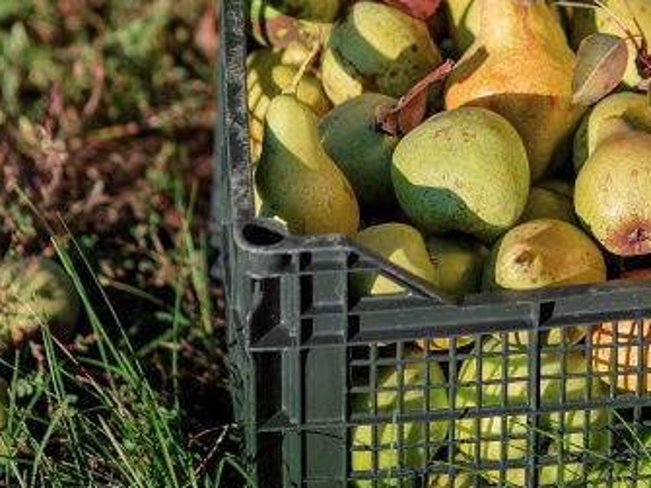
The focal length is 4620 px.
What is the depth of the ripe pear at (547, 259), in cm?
254.4
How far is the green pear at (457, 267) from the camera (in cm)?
257.7
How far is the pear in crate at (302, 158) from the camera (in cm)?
256.6
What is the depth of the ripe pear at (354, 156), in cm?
262.7
